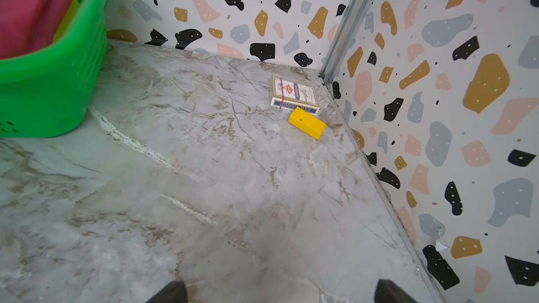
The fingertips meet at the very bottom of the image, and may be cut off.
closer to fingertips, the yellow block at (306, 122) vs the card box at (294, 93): the yellow block
